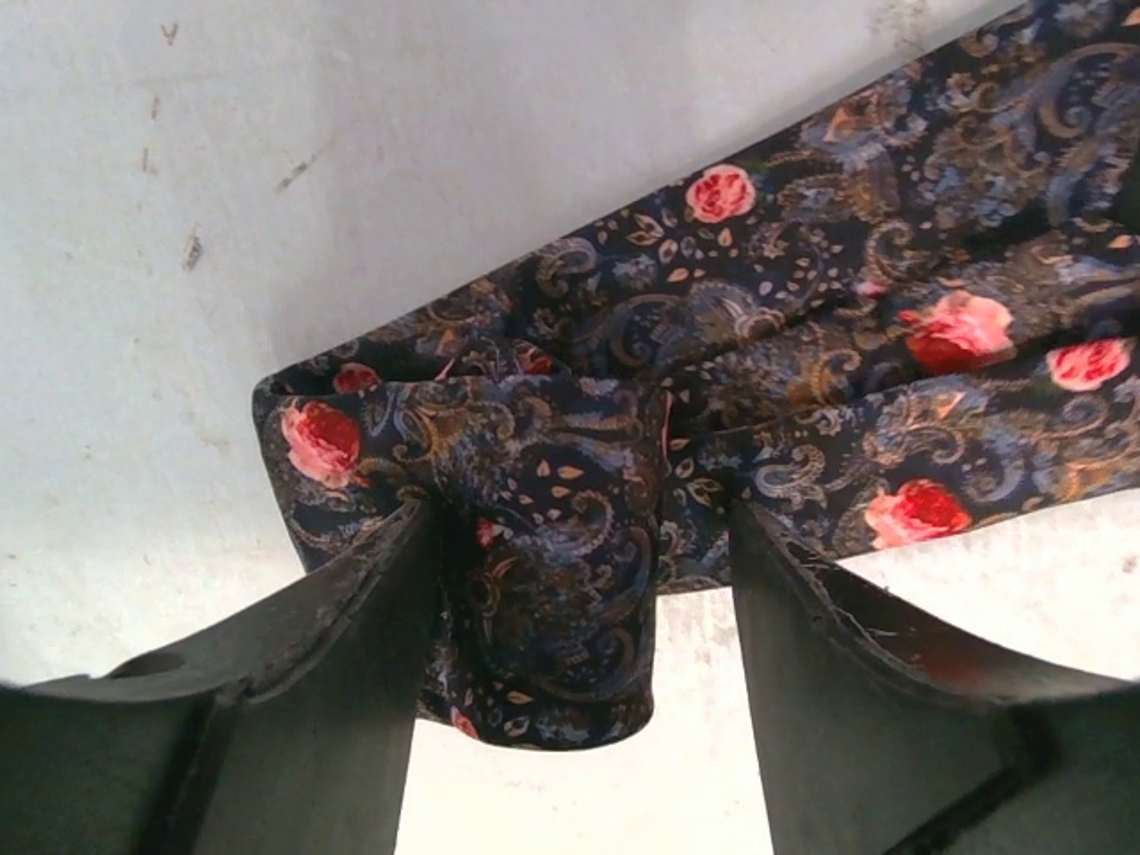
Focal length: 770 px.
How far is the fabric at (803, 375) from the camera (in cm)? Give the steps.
Actual size ~ 8.2 cm
Opposite edges: (714, 164), (876, 548)
Size in pixels = sqrt((876 - 714)**2 + (548 - 164)**2) = 417 px
Depth = focal length * actual size / size in pixels = 770 * 8.2 / 417 = 15.1 cm
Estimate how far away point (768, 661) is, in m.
0.115
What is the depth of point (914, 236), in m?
0.141
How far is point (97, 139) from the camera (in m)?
0.166
